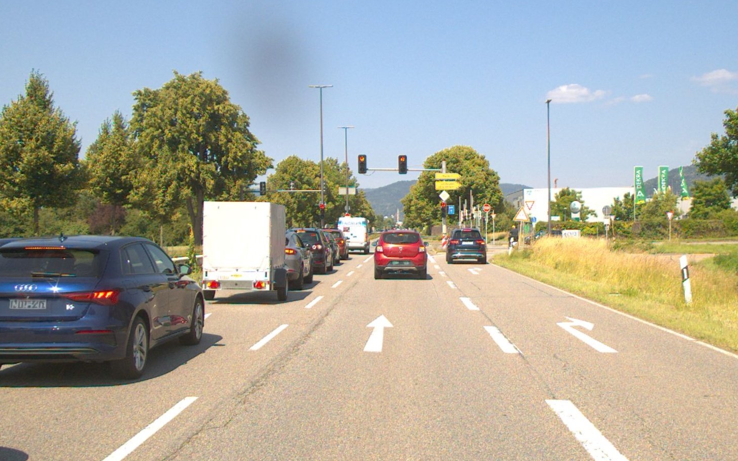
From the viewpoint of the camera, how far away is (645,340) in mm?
11477

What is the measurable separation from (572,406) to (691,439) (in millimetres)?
1260

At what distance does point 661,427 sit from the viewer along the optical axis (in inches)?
256

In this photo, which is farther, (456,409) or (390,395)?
(390,395)

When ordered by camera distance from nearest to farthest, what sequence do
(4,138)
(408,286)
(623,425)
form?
(623,425) < (408,286) < (4,138)

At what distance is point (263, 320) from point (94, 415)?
7.31m

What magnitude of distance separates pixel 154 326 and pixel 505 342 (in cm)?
480

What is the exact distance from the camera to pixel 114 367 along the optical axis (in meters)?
8.44

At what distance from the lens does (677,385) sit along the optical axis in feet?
26.6

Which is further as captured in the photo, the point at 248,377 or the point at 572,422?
the point at 248,377

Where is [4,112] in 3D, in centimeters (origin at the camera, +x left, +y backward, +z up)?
(2089, -4864, 650)

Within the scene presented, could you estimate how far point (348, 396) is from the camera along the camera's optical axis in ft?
25.4

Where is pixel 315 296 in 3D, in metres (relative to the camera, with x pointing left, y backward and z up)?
(1.26, -19.49, -1.49)

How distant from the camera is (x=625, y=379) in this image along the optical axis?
27.9 feet

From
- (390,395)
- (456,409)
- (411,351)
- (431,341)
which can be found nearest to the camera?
(456,409)

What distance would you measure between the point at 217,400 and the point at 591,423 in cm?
335

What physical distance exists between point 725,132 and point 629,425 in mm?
21729

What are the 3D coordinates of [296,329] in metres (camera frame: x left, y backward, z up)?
(1.14, -13.12, -1.50)

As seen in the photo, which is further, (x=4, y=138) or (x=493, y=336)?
(x=4, y=138)

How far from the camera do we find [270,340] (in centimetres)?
1167

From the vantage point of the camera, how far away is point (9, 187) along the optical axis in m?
47.9

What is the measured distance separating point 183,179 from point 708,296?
221 feet

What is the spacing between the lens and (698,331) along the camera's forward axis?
12.2m
